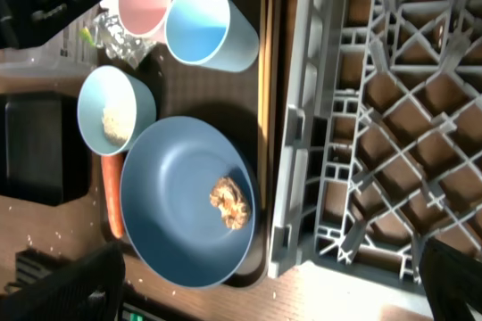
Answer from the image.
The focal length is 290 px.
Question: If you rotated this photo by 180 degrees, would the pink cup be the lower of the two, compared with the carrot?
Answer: yes

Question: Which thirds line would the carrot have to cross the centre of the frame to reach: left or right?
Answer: right

